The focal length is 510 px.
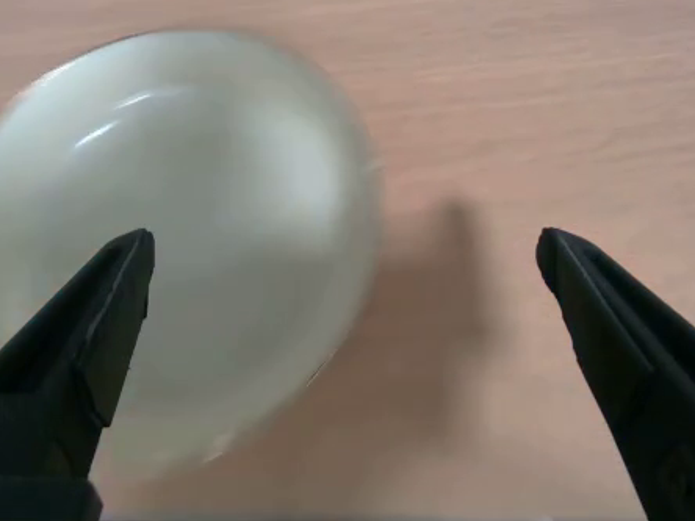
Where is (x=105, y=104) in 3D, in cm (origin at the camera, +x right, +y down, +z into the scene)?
(-10.1, -6.5, 20.8)

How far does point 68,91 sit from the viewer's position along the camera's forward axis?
20.3 cm

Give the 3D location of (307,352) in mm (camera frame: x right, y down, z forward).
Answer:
(-14, 31, 174)

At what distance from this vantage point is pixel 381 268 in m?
0.185

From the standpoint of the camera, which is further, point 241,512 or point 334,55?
point 334,55

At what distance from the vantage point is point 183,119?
8.55 inches

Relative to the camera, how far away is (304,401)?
0.549 ft

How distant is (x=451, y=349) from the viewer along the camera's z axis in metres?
0.171

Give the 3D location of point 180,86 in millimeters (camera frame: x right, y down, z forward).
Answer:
(-70, -73, 213)

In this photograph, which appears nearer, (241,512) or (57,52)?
(241,512)

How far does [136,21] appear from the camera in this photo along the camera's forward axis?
0.254 metres

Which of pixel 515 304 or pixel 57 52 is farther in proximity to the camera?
pixel 57 52

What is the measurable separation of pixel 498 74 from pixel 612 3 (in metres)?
0.063

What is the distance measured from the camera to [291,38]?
0.781 ft

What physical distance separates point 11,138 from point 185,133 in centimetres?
7.0

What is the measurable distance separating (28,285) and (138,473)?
87mm

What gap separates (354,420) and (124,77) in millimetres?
164

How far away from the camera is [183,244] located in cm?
19.4

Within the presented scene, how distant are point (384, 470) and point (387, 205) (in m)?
0.092

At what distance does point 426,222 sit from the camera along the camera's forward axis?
0.192 m

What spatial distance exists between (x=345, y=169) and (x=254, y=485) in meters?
0.115
